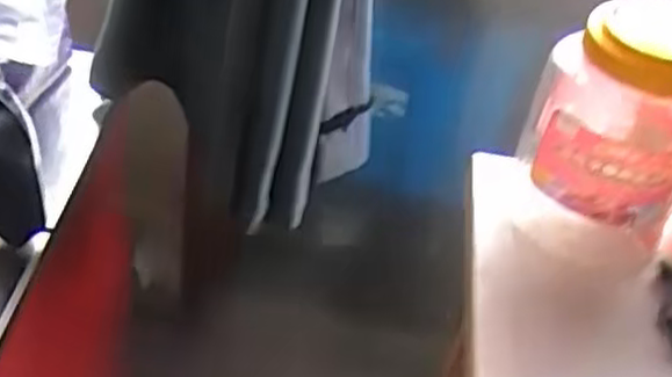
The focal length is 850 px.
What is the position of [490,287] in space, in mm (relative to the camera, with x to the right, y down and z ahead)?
(102, 65, 566)

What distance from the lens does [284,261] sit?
5.139 ft

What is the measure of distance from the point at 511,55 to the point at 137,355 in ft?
3.43

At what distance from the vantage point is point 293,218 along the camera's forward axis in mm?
733

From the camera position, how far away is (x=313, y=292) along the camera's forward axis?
62.68 inches

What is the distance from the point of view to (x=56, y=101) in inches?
31.06

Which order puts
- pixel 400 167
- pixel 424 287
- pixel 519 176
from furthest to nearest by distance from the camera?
pixel 424 287
pixel 400 167
pixel 519 176

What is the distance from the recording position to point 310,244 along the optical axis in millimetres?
1505

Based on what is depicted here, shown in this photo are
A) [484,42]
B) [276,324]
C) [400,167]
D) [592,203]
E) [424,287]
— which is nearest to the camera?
[592,203]

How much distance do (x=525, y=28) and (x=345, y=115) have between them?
314 mm

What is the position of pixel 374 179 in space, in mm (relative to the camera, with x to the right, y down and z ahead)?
(60, -15, 1324)

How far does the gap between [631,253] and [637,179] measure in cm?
8.2

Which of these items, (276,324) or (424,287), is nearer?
(424,287)

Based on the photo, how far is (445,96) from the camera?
1.09 m

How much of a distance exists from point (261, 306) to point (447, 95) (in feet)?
2.33

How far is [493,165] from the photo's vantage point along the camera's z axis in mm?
651

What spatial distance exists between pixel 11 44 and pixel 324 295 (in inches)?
37.29

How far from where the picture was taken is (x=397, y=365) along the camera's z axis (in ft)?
5.24

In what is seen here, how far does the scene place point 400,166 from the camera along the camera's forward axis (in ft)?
4.17

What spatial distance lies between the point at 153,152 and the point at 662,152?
623 mm

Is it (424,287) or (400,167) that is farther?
(424,287)

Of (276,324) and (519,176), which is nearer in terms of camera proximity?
(519,176)

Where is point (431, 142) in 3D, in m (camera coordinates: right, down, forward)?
(0.134, -0.065, 1.194)
